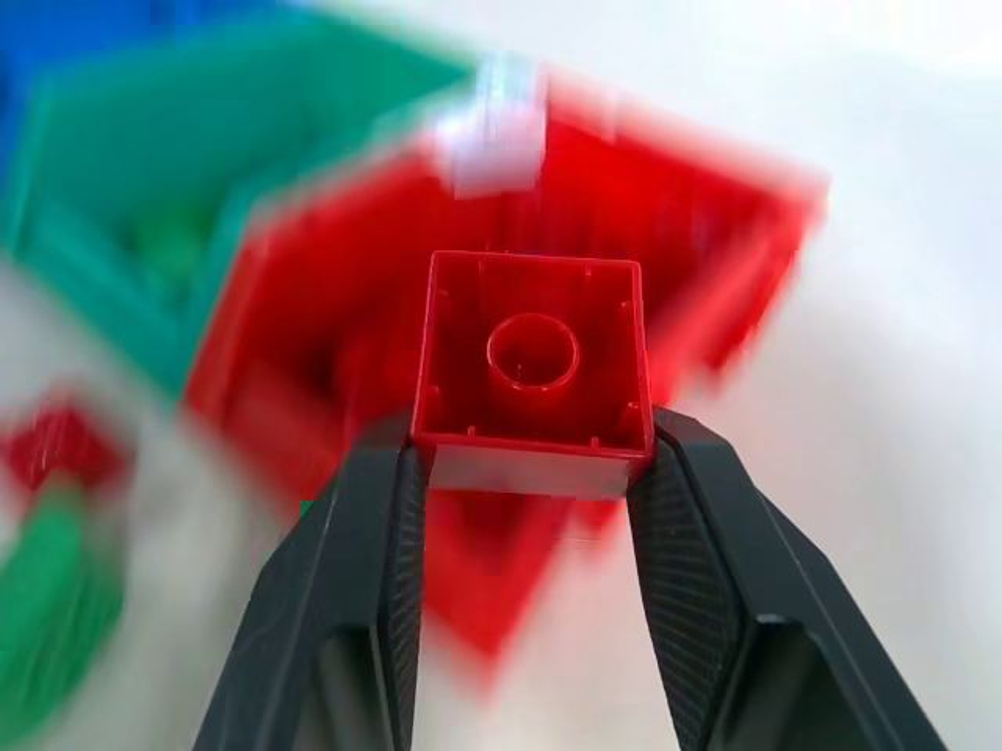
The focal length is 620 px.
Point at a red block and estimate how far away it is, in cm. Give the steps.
Position in the image: (534, 398)
Endpoints: (528, 493), (542, 257)
Apparent size = sqrt((542 - 528)^2 + (493 - 257)^2) = 236 px
Physical size: about 3.6 cm
Depth = focal length * physical size / apparent size = 620 * 3.6 / 236 = 9.5 cm
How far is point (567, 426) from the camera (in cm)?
9.5
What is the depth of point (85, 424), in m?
0.192
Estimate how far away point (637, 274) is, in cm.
9.4
